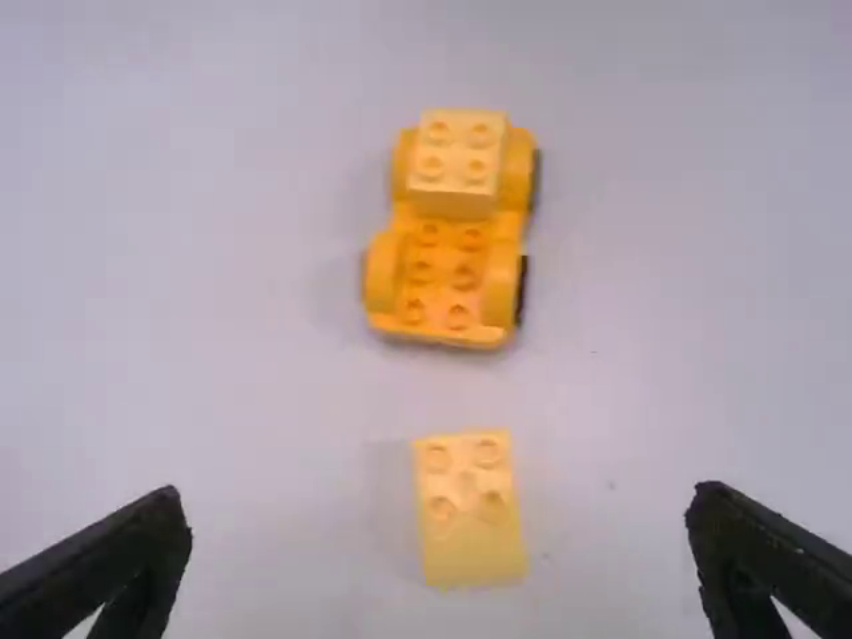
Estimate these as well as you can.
> I need the width of the loose yellow block near (473,546).
1: 15 mm
2: 32 mm
2
> Please tell me how long the loose yellow block near (473,546) is.
1: 47 mm
2: 76 mm
3: 203 mm
4: 124 mm
1
> Who's farther from the camera here, the loose yellow block near (473,546) or the light-yellow studded block near (455,195)?
1: the light-yellow studded block
2: the loose yellow block
1
